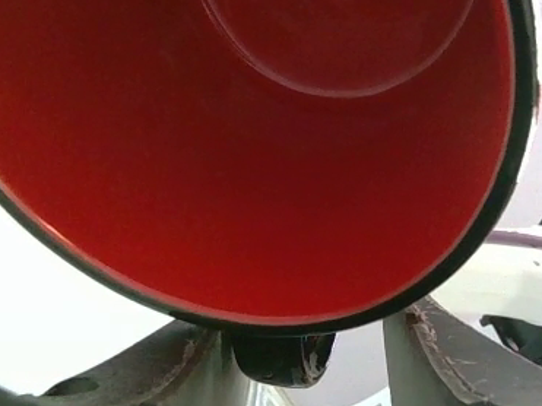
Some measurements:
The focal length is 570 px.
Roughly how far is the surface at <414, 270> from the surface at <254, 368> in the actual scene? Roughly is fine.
about 4 centimetres
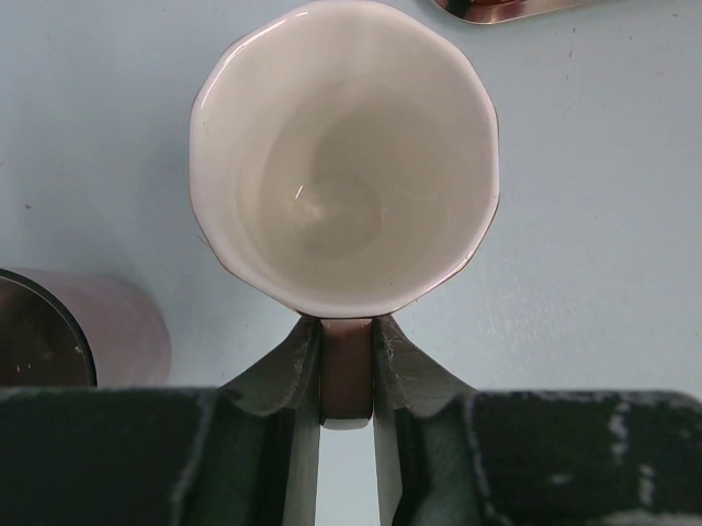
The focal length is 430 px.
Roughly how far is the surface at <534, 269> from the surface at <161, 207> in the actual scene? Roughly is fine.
about 22 centimetres
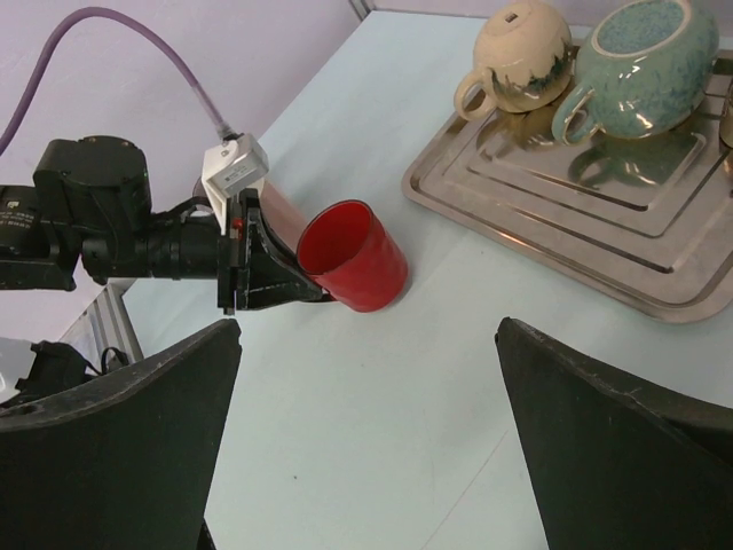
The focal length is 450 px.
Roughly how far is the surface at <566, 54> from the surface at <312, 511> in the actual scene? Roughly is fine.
about 51 centimetres
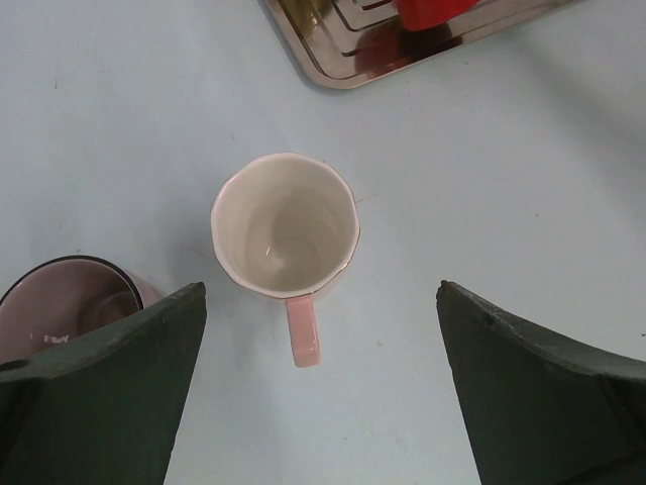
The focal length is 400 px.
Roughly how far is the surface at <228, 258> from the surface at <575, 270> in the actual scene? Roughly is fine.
about 29 centimetres
